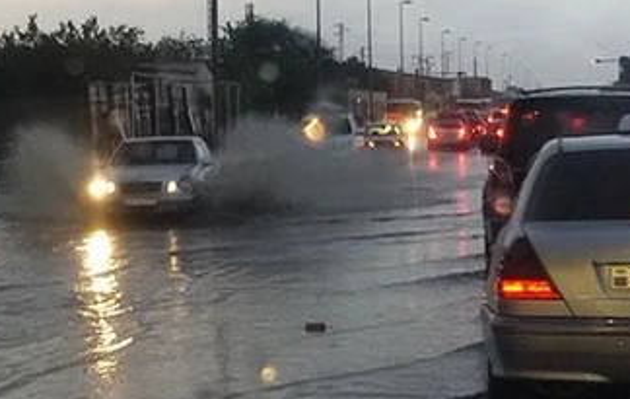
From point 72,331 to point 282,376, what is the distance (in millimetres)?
2822

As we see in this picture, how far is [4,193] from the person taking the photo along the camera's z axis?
119 ft

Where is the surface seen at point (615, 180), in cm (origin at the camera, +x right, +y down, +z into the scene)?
(154, -10, 890)

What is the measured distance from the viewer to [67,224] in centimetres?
2657

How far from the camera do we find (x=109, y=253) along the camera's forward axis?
2056cm

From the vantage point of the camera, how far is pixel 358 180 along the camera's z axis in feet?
121

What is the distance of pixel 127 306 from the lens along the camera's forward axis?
14670mm

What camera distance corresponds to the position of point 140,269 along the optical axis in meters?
18.3

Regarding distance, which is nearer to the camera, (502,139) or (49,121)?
(502,139)

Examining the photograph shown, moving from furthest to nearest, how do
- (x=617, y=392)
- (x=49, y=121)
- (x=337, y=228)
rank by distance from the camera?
(x=49, y=121)
(x=337, y=228)
(x=617, y=392)

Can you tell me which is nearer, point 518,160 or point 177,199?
point 518,160

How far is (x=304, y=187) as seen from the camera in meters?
31.9

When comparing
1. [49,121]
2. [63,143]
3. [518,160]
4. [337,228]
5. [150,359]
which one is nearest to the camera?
[150,359]

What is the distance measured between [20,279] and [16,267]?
1.45 meters

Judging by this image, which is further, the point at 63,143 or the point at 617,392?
the point at 63,143

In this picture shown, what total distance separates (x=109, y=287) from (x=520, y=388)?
8.07 m

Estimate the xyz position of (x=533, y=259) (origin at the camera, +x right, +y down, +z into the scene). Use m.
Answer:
(1.08, 0.30, 8.52)

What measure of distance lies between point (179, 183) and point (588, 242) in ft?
60.2

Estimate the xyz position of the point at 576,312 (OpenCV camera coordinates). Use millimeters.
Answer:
(1262, 546, 8369)

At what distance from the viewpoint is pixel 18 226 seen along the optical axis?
26199mm

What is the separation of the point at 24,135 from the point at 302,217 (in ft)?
34.3

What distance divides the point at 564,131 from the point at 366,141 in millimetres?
39510

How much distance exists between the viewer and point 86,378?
10.7m
